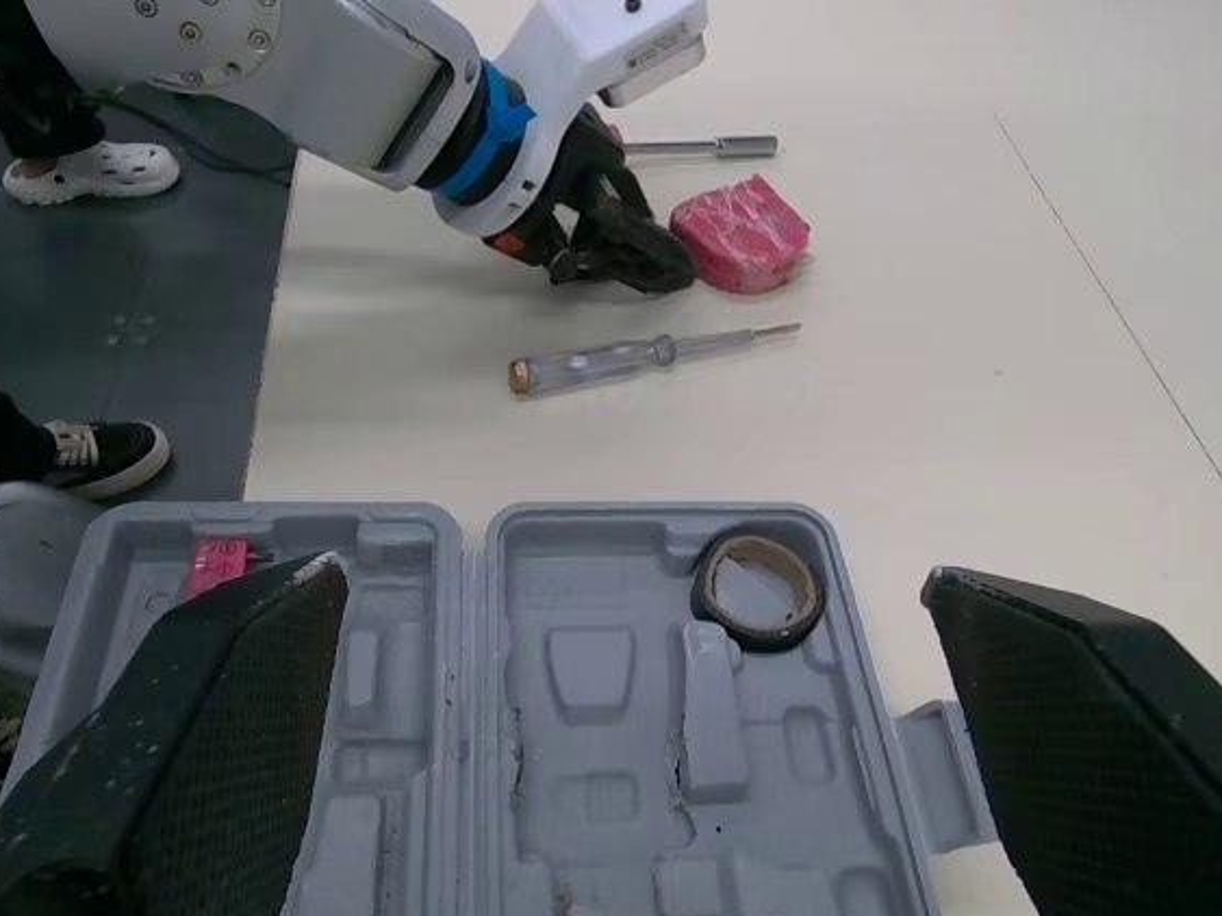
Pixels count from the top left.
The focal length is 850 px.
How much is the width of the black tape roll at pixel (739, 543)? 42 mm
